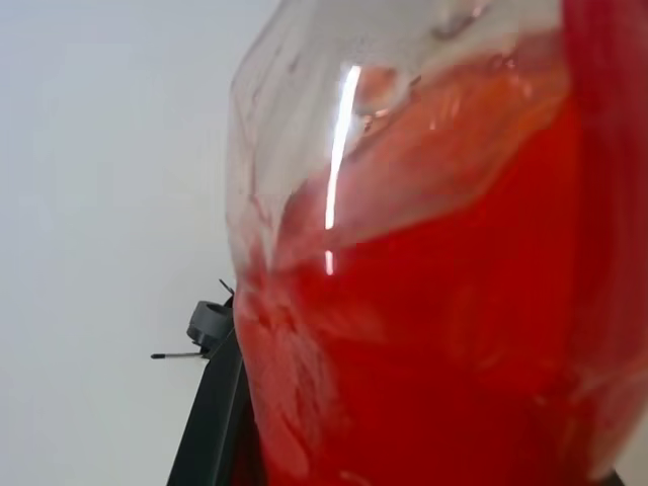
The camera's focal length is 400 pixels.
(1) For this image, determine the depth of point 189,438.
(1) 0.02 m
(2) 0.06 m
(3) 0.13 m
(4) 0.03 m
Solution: (2) 0.06 m
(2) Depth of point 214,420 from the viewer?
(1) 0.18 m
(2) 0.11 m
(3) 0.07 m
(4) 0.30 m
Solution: (3) 0.07 m
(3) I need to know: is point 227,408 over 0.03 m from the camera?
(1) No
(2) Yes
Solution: (2) Yes
